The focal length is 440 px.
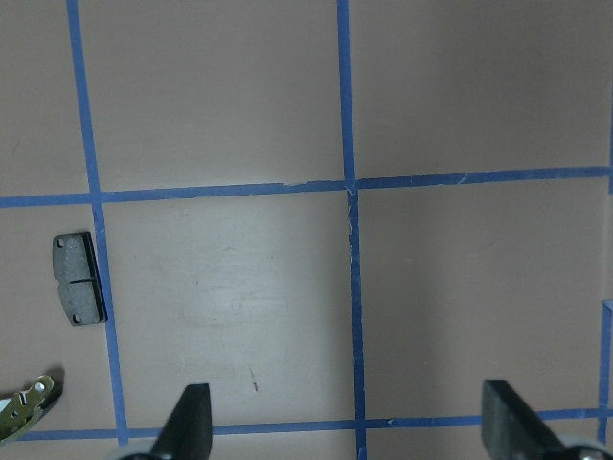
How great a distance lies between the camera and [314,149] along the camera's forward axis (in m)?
0.410

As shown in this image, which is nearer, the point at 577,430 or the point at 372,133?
the point at 372,133

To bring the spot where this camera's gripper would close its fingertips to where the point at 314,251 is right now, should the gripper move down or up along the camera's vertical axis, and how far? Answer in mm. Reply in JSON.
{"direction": "up", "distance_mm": 39}

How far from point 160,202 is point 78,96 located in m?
0.121

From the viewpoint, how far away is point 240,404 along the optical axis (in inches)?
17.53

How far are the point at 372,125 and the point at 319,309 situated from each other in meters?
0.180

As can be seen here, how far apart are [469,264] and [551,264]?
77 millimetres

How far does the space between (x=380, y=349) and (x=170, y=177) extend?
0.260 m

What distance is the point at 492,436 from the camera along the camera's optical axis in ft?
0.448

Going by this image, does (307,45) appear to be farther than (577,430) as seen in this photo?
No

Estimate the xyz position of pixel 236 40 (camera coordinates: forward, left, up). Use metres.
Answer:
(0.398, 0.065, 0.171)

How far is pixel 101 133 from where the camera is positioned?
411mm

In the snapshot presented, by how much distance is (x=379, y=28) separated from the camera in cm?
39.5

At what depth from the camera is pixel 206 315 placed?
0.433m

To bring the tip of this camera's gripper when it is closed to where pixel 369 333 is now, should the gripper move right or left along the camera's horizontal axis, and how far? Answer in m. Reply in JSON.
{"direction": "right", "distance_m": 0.046}

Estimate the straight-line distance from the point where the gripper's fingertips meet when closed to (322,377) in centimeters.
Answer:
29.3

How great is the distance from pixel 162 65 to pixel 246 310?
239mm

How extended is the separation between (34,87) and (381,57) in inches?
12.50

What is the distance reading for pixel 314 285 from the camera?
427 mm

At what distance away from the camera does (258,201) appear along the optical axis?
417 millimetres

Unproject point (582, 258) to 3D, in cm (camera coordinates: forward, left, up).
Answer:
(41.9, -25.9, -2.5)

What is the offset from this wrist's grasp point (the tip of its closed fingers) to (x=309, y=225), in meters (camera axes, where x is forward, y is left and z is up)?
(0.259, 0.012, 0.063)

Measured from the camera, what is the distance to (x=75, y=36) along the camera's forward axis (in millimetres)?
399

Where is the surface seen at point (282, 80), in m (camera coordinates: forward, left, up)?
(0.402, 0.024, 0.136)
